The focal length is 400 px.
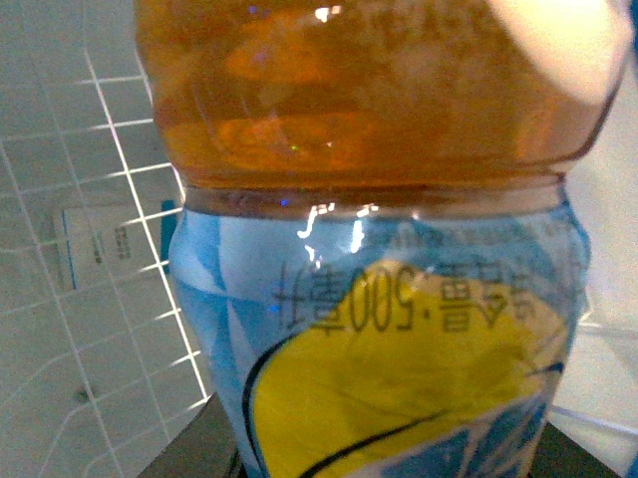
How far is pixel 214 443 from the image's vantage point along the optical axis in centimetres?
7.0
